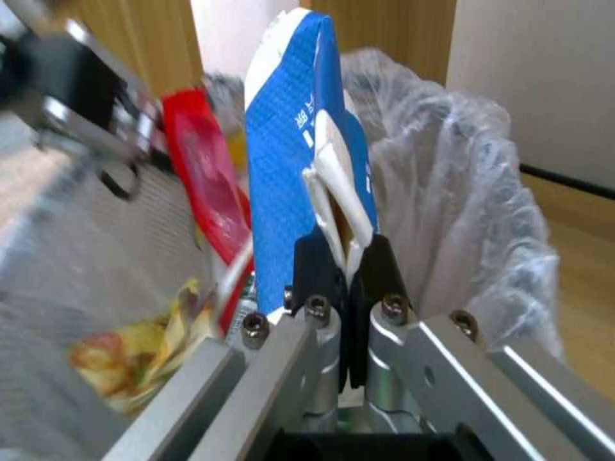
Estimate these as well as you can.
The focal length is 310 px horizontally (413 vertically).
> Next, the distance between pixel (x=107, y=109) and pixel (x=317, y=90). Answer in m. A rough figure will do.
approx. 0.12 meters
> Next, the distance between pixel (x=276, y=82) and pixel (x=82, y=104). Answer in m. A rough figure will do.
approx. 0.10 meters
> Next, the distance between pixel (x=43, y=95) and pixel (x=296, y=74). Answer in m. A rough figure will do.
approx. 0.12 meters
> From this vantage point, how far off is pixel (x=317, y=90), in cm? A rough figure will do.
approx. 12 centimeters
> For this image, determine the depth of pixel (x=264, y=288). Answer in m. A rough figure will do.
approx. 0.13 meters
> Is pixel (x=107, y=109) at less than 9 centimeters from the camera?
no
